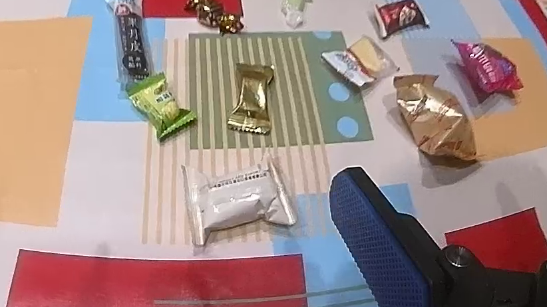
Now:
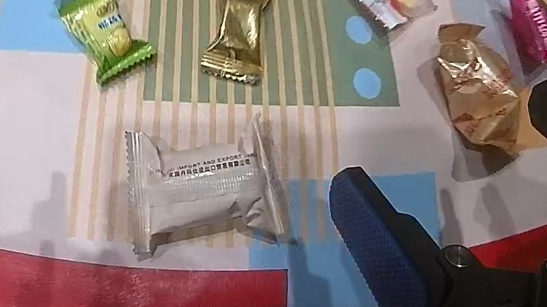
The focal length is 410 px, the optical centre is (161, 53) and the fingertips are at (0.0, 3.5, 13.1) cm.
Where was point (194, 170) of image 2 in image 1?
[229, 182]
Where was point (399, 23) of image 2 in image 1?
[367, 82]
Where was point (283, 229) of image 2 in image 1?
[294, 220]
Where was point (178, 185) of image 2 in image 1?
[219, 191]
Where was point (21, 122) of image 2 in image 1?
[103, 169]
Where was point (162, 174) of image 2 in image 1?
[209, 187]
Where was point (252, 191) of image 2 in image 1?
[270, 192]
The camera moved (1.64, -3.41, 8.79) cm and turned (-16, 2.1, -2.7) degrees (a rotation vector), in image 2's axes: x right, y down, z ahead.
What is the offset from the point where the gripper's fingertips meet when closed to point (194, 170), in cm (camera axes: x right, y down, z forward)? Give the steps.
Same point in image 1: (229, 182)
Lens distortion: small
Corrected for the turn = (229, 182) rotated by (16, -2.1, 2.7) degrees = (208, 66)
Parallax in y = 66 − 170 = -104 px
Pixels from centre = 66 − 53 = 13 px
Depth = (focal length × move down − pixels from centre × move ahead) / parallax = (410 × (-3.41) − 13 × 8.79) / (-104) = (-1398.1 − 114.27) / (-104) = -1512.37 / (-104) = 14.5 cm
Right of the camera ≈ 1.2 cm
Down from the camera ≈ 4.3 cm
From the fingertips = (right, down, depth) − fingertips = (1.2, 4.3, 14.5) − (0.0, 3.5, 13.1) = (1.2, 0.8, 1.4) cm
Between the fingers? maybe
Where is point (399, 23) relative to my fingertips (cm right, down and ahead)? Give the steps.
Same point in image 1: (367, 82)
Lens distortion: too large to triangulate
Depth ≈ 19.5 cm
Right of the camera ≈ 12.9 cm
Down from the camera ≈ -1.6 cm
From the fingertips = (right, down, depth) − fingertips = (12.9, -1.6, 19.5) − (0.0, 3.5, 13.1) = (12.9, -5.1, 6.4) cm
Between the fingers? no
